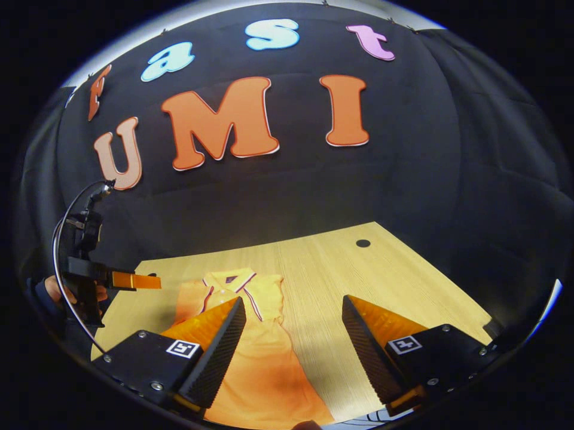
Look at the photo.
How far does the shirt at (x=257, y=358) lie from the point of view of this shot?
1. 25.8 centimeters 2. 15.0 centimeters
1
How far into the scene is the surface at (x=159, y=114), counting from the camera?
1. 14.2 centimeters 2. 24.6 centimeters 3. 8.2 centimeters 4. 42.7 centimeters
4
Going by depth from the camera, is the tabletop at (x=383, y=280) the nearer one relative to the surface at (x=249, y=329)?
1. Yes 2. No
2
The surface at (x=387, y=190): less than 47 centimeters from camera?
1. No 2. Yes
1
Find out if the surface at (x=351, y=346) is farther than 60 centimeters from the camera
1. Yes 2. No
2
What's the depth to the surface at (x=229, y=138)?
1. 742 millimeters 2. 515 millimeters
2
